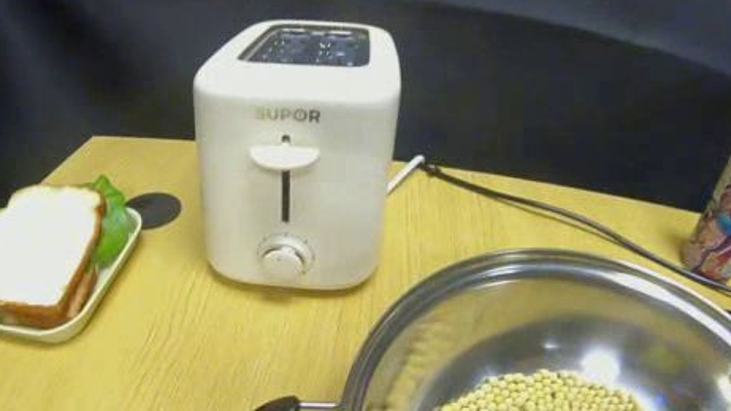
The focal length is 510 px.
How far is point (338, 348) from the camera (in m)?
0.304
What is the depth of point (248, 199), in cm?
28.3
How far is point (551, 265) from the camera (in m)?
0.271
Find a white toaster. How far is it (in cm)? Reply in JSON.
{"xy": [300, 83], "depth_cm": 25.3}
